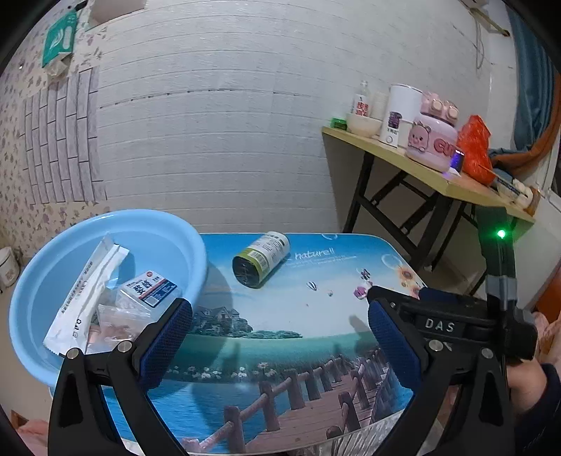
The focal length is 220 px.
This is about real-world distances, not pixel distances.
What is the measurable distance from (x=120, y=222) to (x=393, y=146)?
0.699m

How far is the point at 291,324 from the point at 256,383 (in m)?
0.090

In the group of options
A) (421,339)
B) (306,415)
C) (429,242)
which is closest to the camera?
(421,339)

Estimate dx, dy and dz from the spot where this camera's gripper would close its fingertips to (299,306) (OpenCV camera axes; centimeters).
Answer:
(2.7, 5.7, 15.1)

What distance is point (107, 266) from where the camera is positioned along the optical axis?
0.710 feet

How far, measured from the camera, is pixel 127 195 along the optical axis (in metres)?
0.729

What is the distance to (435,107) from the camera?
27.0 centimetres

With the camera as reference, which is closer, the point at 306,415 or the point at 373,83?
the point at 306,415

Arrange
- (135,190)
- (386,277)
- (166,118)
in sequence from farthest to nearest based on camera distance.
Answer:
(135,190), (166,118), (386,277)

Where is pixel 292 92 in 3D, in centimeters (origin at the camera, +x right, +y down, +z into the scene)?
(4.6, -51.8, 64.5)

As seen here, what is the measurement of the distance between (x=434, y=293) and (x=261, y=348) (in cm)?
21.3

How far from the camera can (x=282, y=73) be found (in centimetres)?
59.8

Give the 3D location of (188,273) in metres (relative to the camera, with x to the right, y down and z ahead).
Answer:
(-0.097, 0.037, 0.213)

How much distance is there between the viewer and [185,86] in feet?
1.831

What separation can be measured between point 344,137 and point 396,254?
38.8cm

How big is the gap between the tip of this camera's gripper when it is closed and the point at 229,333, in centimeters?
14.0

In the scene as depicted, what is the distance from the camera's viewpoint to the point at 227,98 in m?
0.620

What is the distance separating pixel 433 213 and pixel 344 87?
0.571m

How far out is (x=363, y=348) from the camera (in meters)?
0.227

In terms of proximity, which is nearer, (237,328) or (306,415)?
(306,415)

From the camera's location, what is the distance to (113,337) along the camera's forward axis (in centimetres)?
14.6

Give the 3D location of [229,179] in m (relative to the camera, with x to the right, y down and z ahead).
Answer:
(-0.194, -0.227, 0.796)

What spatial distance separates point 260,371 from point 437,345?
18.5 centimetres

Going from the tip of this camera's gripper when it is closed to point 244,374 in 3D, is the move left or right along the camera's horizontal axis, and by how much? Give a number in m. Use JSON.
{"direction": "left", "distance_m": 0.036}

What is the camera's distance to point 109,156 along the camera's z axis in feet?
2.028

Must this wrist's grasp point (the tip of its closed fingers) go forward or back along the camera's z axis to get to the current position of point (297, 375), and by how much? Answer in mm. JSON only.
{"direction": "forward", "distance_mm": 64}

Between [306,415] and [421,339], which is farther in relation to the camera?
[306,415]
